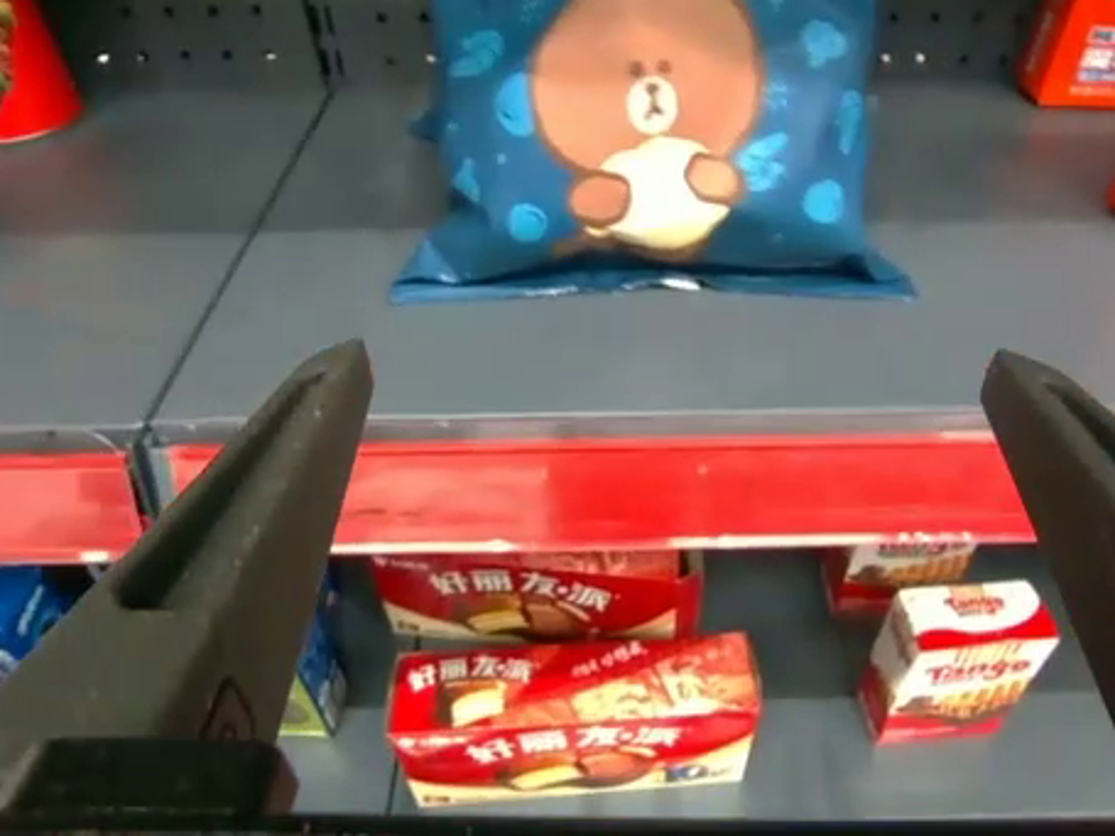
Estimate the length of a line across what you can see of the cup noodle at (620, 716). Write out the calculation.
Real size ≈ 24.0 cm
Opposite edges: (388, 732), (757, 707)
Size in the image = √((757 − 388)² + (732 − 707)²) = 370 px
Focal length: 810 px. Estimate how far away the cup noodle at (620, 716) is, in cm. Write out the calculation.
Distance from the camera = focal length × real size ÷ size in the image = 810 × 24.0 ÷ 370 = 52.5 cm
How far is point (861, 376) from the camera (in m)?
0.302
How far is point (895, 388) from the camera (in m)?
0.297
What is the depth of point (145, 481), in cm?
28.2
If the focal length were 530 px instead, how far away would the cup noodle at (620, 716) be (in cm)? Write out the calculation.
Distance from the camera = focal length × real size ÷ size in the image = 530 × 24.0 ÷ 370 = 34.4 cm
